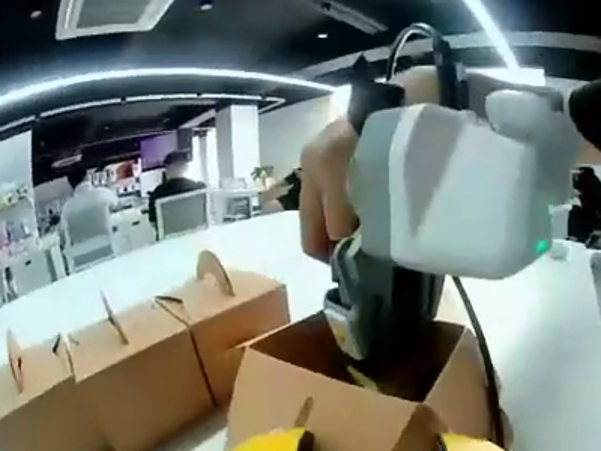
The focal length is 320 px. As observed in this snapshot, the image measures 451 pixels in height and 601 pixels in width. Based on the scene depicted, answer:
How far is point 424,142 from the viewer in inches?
3.30

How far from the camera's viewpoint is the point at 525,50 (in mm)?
2729

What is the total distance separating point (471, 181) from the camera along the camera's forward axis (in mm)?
79

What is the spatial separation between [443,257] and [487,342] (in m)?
0.261

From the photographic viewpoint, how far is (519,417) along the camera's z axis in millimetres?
158

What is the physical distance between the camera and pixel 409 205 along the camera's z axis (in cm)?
8.3

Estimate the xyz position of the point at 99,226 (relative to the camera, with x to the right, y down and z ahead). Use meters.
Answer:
(-1.691, -0.089, 2.276)

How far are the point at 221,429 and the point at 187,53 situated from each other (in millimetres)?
3988

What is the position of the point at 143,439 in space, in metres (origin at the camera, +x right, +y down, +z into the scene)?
(-0.132, 0.150, 0.181)

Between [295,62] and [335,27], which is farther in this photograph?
[295,62]

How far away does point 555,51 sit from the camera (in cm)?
248.6

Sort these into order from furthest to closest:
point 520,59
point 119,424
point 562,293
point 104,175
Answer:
1. point 104,175
2. point 520,59
3. point 562,293
4. point 119,424

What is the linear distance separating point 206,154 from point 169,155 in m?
3.539

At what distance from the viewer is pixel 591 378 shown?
168 millimetres

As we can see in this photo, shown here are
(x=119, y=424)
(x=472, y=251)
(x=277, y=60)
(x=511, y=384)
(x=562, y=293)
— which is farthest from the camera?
(x=277, y=60)

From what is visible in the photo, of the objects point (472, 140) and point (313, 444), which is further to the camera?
point (313, 444)

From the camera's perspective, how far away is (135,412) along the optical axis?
183 mm

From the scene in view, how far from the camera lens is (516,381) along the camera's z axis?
198 millimetres

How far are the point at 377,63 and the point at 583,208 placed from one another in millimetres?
3205

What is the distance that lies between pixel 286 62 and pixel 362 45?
107.1 centimetres

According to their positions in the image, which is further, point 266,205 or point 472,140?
point 266,205

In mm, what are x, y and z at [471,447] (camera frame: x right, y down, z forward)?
(53, 70, 72)

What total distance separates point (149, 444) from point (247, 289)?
155 mm
